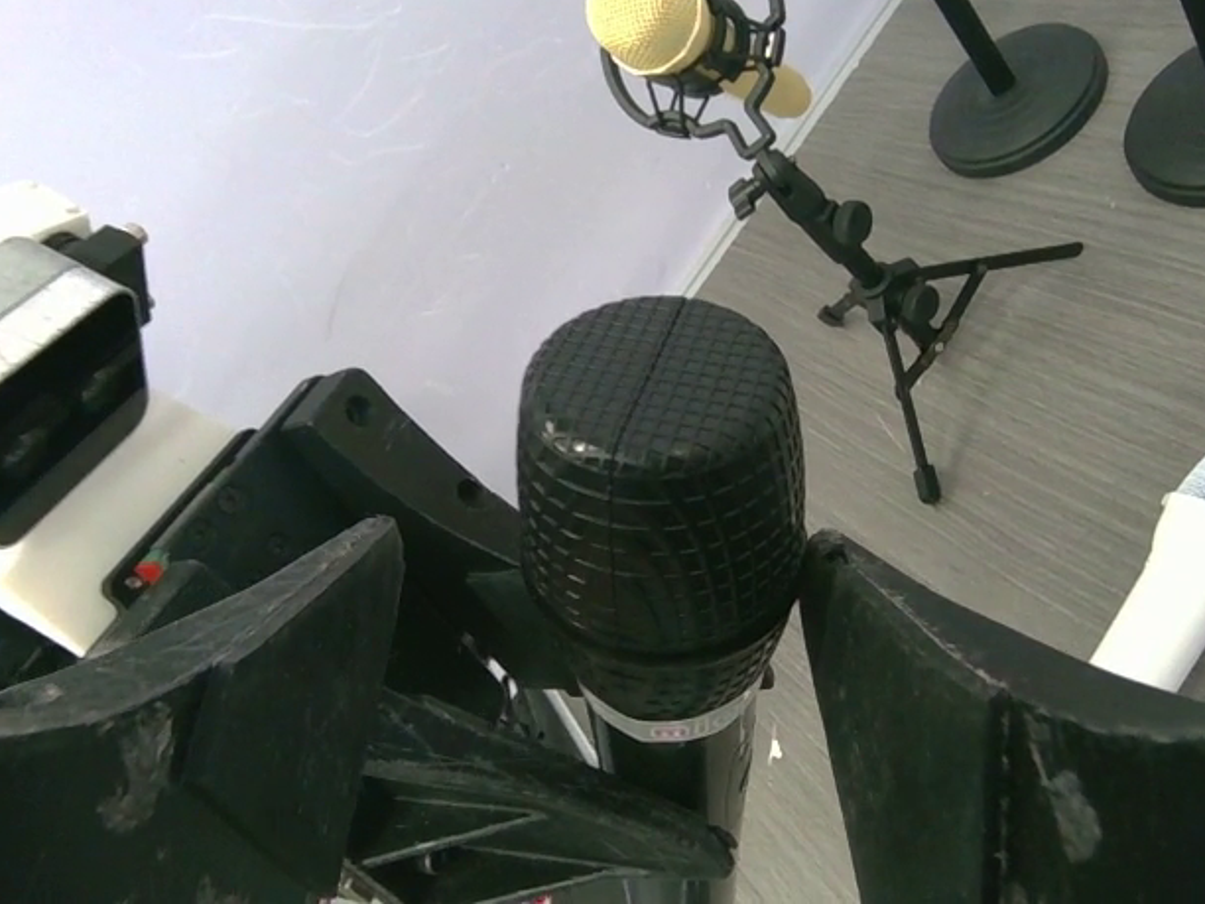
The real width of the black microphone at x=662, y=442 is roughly 40 mm.
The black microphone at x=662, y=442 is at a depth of 104 mm.
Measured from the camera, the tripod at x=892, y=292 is 471 mm away.
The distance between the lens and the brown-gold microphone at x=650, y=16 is 361 mm.
